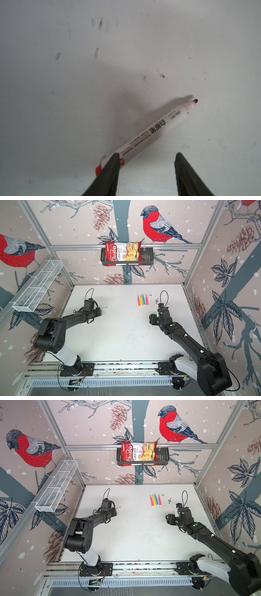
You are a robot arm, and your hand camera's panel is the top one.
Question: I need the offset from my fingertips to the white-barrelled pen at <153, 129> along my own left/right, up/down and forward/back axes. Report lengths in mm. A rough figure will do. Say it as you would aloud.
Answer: right: eight millimetres, then up: five millimetres, then forward: twenty-seven millimetres

